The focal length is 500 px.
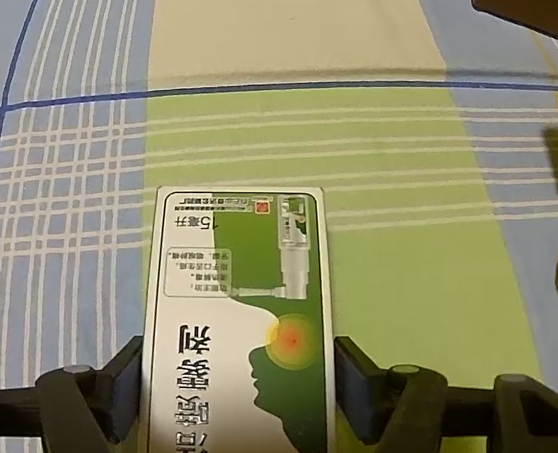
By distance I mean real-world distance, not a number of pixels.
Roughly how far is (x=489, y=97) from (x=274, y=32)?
11.2 centimetres

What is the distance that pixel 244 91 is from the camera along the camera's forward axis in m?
0.217

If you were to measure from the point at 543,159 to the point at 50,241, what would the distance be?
22.4 centimetres

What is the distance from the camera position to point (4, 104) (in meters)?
0.207

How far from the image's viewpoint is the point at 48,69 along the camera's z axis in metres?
0.217

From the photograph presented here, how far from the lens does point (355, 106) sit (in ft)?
0.714

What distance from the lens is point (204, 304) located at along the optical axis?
0.487 ft

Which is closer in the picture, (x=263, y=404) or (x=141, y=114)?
(x=263, y=404)

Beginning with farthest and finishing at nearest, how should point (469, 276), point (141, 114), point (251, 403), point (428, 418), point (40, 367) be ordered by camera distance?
point (141, 114) > point (469, 276) > point (40, 367) > point (251, 403) > point (428, 418)

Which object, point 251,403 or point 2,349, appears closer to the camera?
point 251,403

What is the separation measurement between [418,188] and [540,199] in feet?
0.201

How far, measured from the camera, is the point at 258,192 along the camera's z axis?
0.565 ft

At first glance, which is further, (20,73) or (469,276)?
(20,73)

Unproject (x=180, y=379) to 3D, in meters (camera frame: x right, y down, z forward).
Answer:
(-0.028, 0.044, 0.136)

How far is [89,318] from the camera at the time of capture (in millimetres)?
169

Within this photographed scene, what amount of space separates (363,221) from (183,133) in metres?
0.084

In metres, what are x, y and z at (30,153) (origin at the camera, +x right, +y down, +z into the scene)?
(-0.109, -0.032, 0.197)

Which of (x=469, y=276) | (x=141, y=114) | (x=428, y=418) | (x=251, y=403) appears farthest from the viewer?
(x=141, y=114)

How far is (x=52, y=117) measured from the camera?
0.205 meters

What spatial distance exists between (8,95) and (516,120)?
0.249 m

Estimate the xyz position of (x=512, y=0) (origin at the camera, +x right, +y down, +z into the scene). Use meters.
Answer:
(0.135, -0.128, 0.240)

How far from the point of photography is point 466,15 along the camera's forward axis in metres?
0.252

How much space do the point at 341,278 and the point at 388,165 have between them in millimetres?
56
